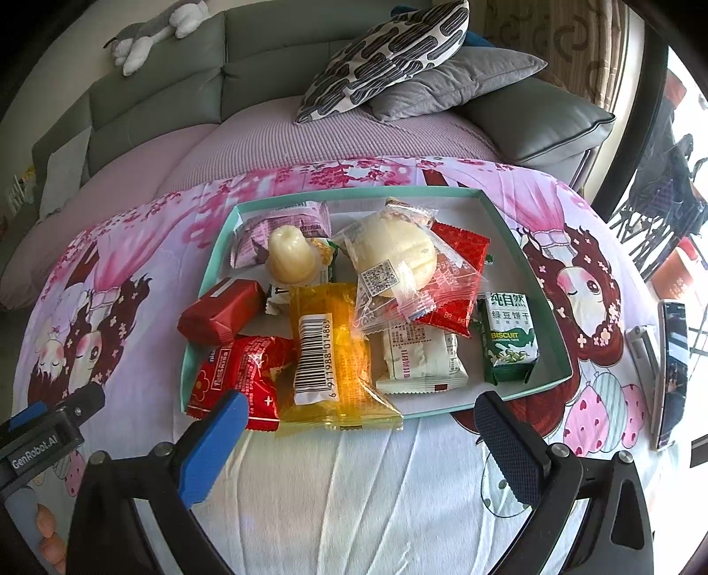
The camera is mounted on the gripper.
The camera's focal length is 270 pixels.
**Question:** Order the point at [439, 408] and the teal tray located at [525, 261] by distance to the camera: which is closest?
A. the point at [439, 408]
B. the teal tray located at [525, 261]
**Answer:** A.

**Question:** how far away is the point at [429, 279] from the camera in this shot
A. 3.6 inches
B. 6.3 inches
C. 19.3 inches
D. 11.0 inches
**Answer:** B.

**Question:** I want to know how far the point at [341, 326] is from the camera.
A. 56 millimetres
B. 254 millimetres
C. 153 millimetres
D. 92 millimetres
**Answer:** C.

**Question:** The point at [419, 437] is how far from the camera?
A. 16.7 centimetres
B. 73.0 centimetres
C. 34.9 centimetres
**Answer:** A.

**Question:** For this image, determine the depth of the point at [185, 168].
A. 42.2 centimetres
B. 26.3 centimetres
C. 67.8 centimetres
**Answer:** A.

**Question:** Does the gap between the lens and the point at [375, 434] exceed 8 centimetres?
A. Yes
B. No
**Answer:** A.

